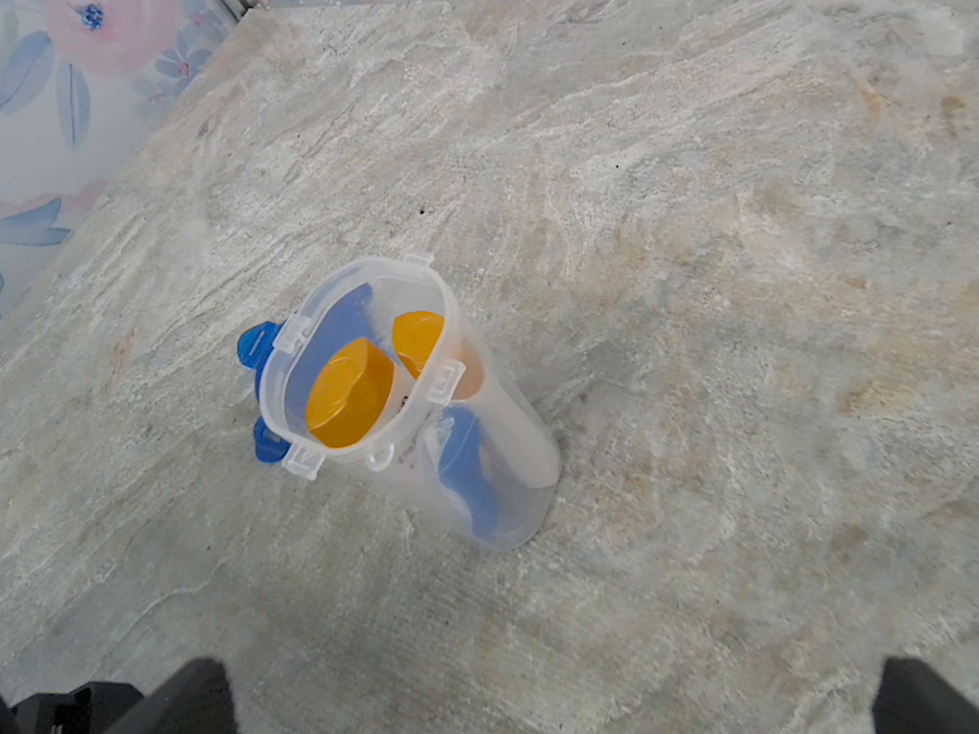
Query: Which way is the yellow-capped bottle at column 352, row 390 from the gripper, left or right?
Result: left
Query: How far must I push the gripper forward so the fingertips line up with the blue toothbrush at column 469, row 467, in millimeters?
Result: roughly 156 mm
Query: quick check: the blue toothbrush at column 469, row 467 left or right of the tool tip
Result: left
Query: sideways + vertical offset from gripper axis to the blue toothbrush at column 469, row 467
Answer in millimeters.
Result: 41 mm left, then 88 mm down
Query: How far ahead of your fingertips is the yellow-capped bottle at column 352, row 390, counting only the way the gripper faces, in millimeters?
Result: roughly 167 mm
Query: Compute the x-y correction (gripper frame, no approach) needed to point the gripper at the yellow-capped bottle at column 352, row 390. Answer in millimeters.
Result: 88 mm left, then 61 mm down
